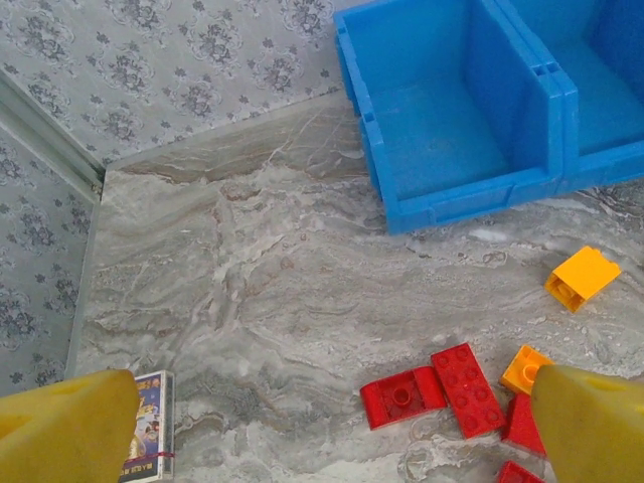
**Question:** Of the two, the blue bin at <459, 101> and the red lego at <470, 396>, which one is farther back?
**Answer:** It's the blue bin.

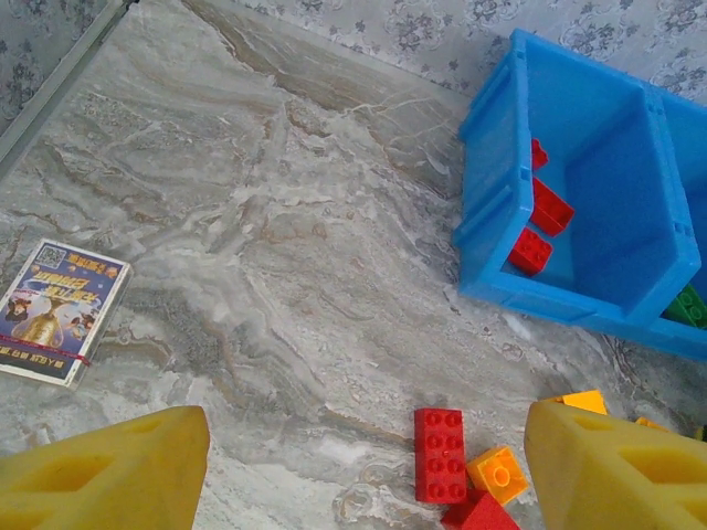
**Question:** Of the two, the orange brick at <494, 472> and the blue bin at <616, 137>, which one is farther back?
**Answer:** It's the blue bin.

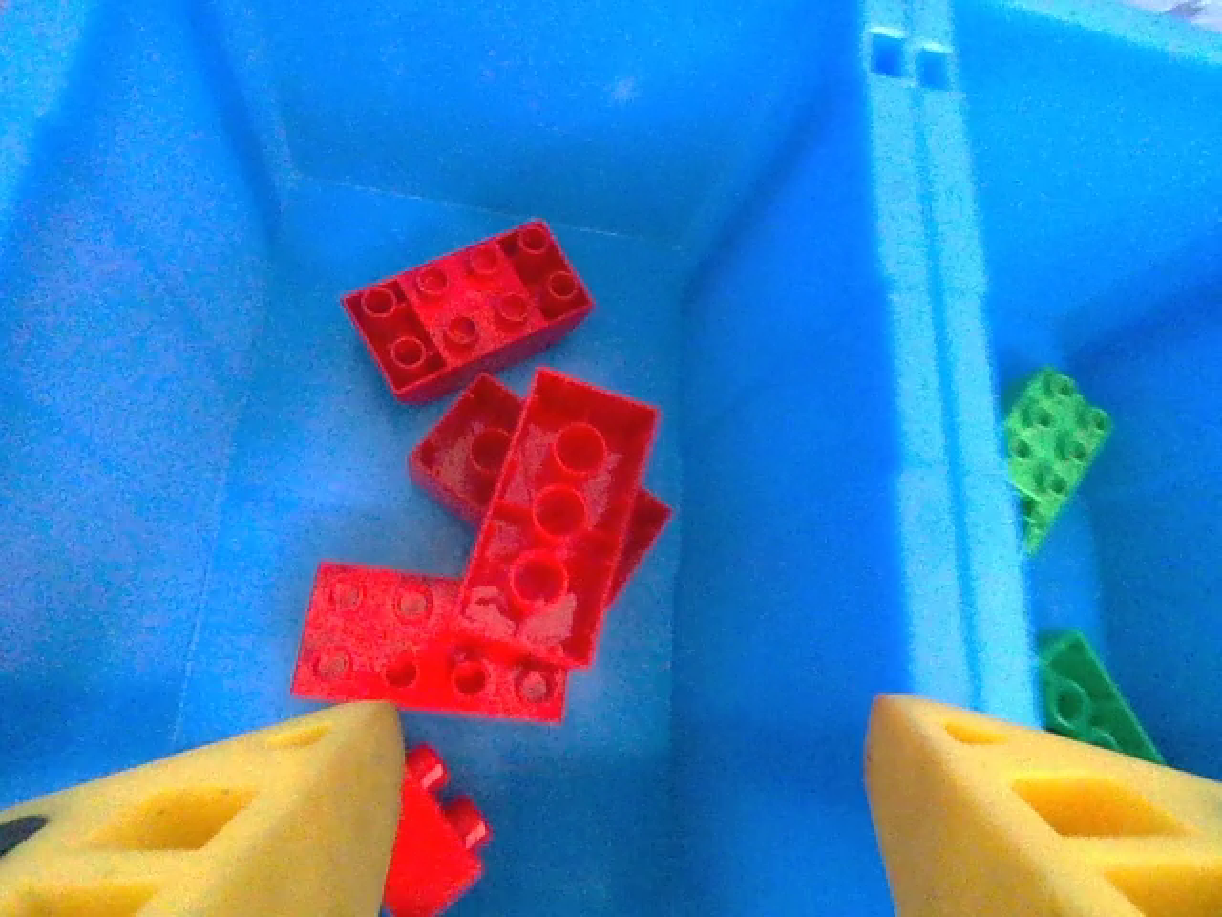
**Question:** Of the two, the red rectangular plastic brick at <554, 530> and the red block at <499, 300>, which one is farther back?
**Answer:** It's the red block.

